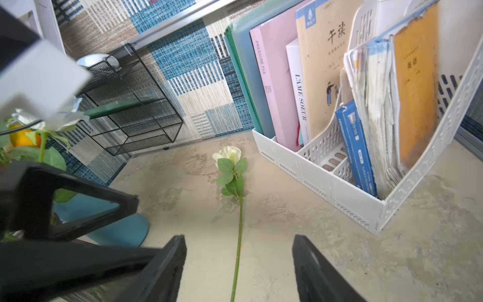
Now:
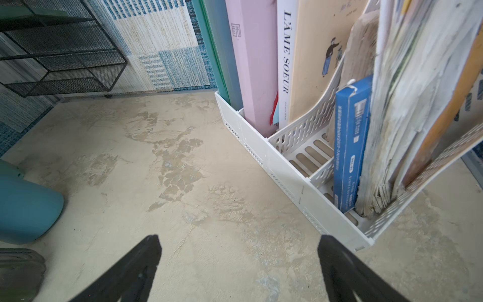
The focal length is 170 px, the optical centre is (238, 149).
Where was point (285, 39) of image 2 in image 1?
[298, 88]
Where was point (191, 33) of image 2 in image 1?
[228, 94]
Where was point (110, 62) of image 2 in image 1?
[171, 123]
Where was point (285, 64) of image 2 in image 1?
[301, 102]
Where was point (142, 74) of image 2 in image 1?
[192, 128]
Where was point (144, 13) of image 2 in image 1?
[197, 88]
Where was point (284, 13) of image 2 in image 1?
[295, 75]
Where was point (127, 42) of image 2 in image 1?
[184, 108]
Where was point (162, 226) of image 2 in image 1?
[224, 232]
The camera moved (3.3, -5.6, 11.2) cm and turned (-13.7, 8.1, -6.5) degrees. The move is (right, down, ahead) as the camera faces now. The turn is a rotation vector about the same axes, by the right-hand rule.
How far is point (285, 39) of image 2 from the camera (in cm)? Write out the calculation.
Same point in image 1: (298, 88)
Lens distortion: small, but non-square pixels can throw off triangulation
Depth ≈ 20.5 cm
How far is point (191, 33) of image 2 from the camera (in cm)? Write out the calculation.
Same point in image 1: (228, 94)
Lens distortion: small, but non-square pixels can throw off triangulation
Depth ≈ 44.9 cm
